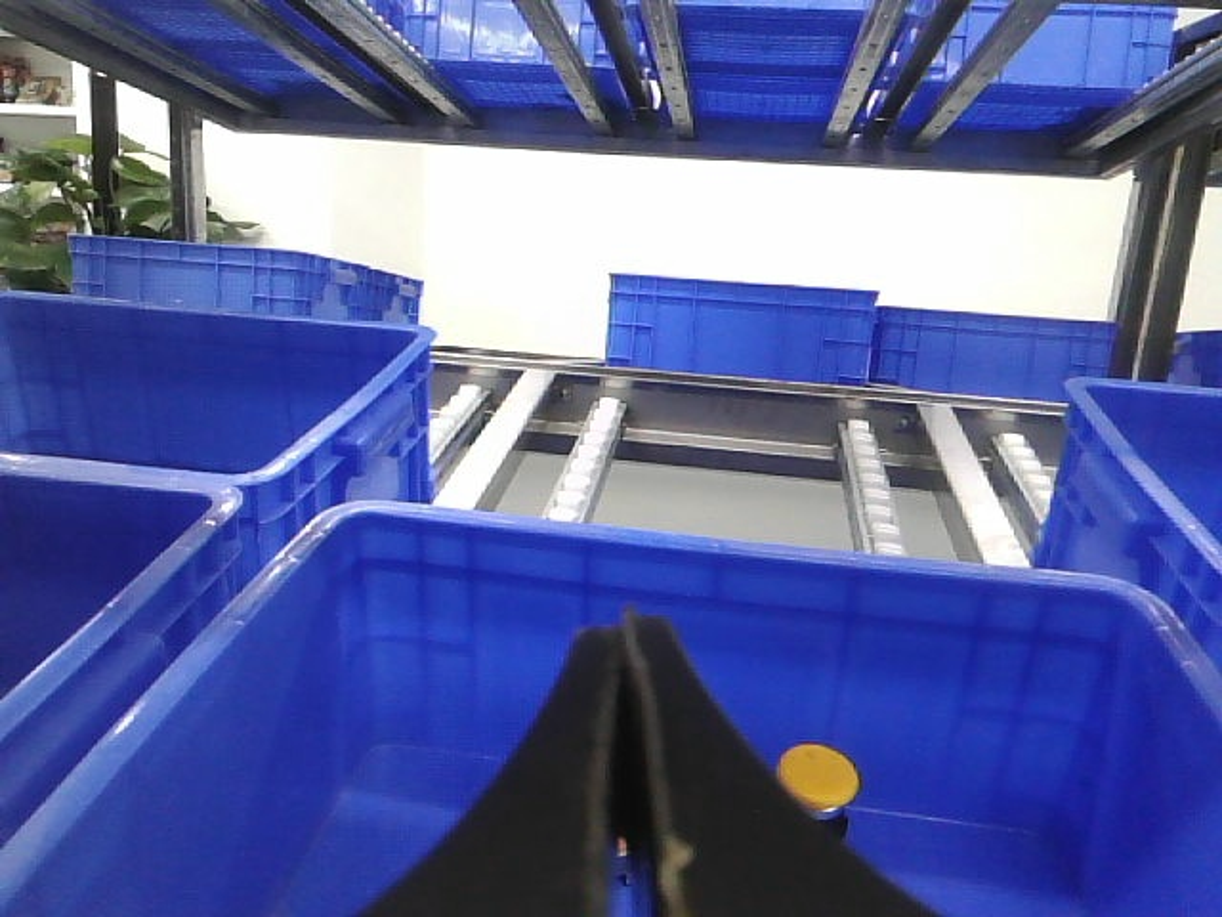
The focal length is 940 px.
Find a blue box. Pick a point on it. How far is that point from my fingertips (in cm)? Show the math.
Where the fingertips would meet: at (629, 694), depth ≈ 11.7 cm
Blue box: at (684, 325), depth ≈ 150.9 cm
Ahead = object depth − fingertip depth = 150.9 − 11.7 = 139.2 cm
Right of the fingertips ≈ 12.4 cm
Down from the fingertips ≈ -21.0 cm
Total distance = √(ahead² + right² + down²) = √(139.2² + 12.4² + (-21.0)²) = 141.3 cm
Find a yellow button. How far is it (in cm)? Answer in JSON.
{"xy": [821, 774], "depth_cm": 45.5}
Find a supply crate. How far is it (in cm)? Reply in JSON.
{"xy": [117, 554], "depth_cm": 54.7}
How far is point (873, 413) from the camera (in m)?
1.142
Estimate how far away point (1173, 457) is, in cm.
76.2
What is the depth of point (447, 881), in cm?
6.5
